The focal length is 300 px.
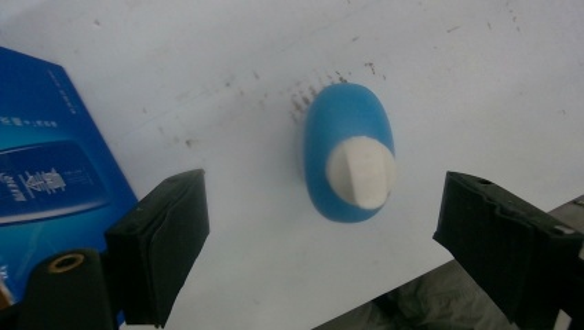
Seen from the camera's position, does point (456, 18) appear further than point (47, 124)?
Yes

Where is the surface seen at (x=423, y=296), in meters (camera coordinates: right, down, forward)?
(0.202, 0.202, 0.457)

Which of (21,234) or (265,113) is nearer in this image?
(21,234)

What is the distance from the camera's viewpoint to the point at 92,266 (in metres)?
0.060

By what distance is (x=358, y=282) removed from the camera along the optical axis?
346 mm

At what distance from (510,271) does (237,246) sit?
298 mm

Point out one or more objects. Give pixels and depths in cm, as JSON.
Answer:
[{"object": "cap", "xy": [360, 169], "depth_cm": 13.4}]

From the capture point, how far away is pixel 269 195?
33.3cm

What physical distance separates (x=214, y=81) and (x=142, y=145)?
104 mm

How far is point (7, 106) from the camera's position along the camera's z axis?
22.2 cm

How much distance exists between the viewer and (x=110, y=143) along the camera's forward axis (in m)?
0.322

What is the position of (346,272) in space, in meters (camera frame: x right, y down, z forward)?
(0.062, 0.124, 0.344)

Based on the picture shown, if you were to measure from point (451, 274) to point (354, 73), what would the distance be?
32.9 centimetres

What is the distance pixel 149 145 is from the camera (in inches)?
12.75

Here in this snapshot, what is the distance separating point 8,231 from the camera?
0.592 feet

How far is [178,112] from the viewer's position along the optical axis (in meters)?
0.321

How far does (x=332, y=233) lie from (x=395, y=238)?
7.4cm

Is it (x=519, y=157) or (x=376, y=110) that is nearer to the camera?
(x=376, y=110)
